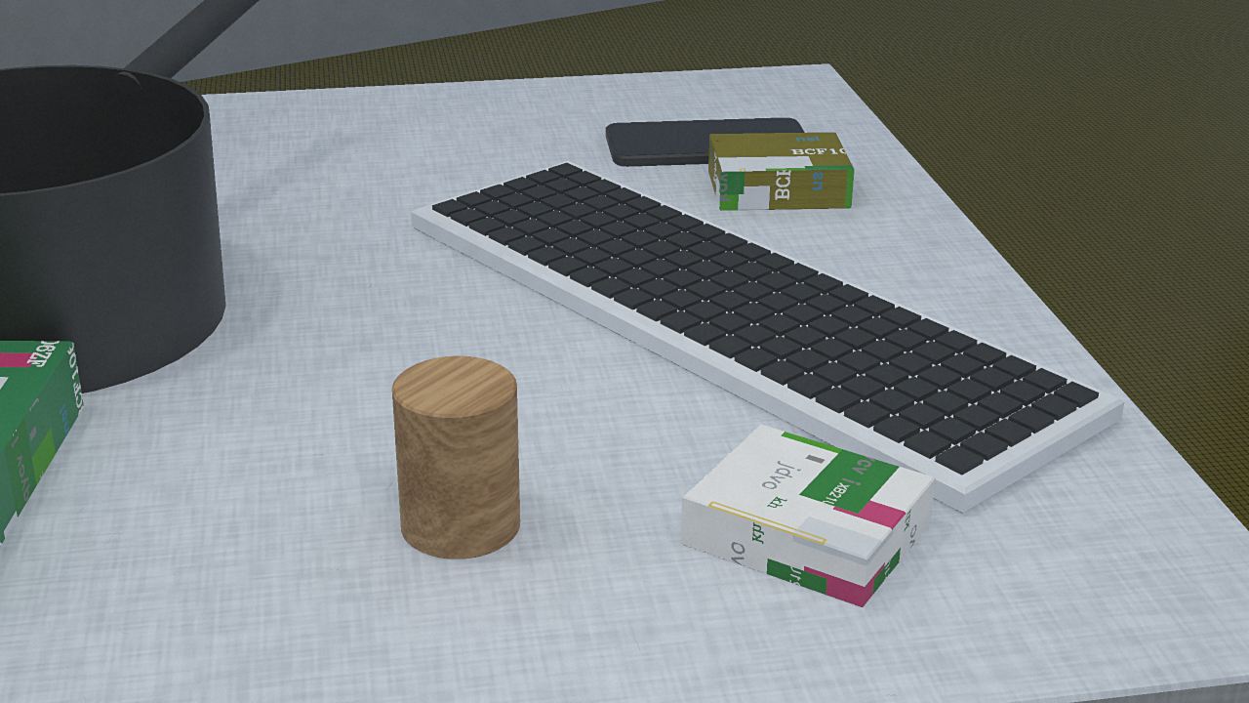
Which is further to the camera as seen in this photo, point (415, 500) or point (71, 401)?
point (71, 401)

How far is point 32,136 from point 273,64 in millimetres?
2464

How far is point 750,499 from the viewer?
29.08 inches

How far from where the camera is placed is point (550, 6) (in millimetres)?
3676

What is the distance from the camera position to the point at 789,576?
72.6 cm

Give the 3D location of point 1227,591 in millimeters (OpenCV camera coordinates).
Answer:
(261, 104, 726)

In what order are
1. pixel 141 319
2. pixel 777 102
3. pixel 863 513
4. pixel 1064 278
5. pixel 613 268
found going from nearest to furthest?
pixel 863 513 < pixel 141 319 < pixel 613 268 < pixel 777 102 < pixel 1064 278

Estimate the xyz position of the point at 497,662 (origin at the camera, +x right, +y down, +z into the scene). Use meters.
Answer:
(-0.052, 0.126, 0.678)

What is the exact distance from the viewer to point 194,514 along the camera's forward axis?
2.531 ft

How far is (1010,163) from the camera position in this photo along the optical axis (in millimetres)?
2954

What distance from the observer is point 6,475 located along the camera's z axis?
751mm

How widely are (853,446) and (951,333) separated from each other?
0.397ft

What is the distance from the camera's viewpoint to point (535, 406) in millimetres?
862

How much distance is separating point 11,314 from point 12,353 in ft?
0.076

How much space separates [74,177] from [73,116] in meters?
0.038

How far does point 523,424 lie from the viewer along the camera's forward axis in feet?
2.776

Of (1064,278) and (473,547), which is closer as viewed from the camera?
(473,547)
